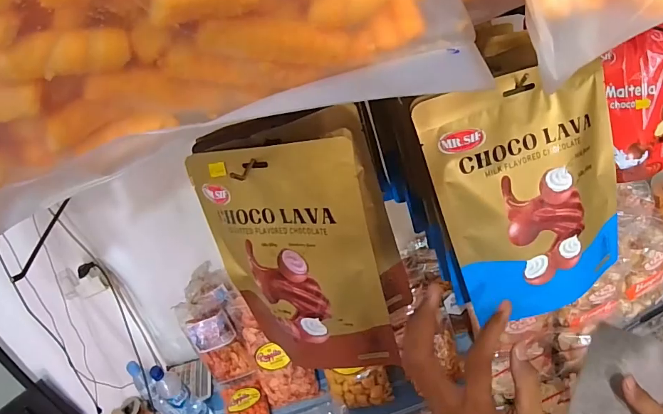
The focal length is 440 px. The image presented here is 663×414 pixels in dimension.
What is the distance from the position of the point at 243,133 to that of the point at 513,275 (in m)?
0.273

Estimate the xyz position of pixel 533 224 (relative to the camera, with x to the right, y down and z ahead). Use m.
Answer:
(0.167, 0.014, 0.337)

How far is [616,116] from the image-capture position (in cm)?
45.2

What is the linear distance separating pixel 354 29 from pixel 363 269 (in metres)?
0.253

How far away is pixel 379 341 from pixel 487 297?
0.108m

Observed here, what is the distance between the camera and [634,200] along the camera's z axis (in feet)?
2.782

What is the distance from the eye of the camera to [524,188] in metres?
0.332

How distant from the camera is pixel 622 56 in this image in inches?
16.79

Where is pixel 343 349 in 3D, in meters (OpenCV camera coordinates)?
(0.007, 0.134, 0.400)

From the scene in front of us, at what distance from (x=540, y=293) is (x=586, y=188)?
4.25 inches

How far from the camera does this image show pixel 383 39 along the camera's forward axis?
0.126m

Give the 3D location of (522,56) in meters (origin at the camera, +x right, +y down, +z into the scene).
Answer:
(0.171, -0.145, 0.366)

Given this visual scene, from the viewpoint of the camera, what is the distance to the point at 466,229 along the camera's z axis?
1.125ft

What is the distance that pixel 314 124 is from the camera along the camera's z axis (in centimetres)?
38.7

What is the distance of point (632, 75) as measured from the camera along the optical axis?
42.9cm

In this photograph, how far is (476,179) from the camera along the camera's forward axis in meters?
0.328

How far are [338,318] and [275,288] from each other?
0.207ft
